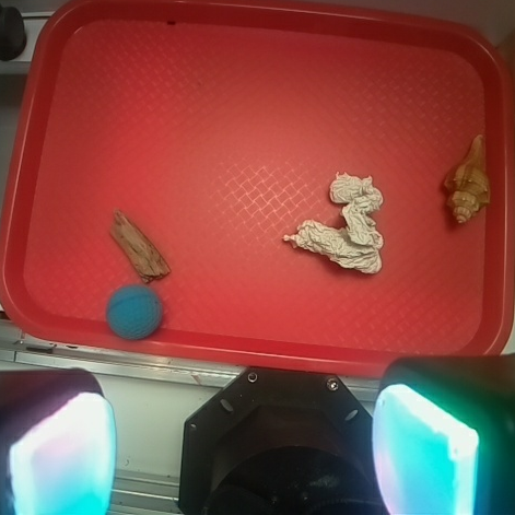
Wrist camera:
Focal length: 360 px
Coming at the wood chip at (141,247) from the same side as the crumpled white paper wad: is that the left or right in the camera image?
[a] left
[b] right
b
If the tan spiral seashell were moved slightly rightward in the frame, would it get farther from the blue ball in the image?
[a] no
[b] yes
b
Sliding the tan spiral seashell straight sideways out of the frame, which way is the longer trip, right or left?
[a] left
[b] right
a
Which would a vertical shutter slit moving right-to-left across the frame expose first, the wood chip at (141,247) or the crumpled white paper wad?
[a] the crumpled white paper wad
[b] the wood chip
a
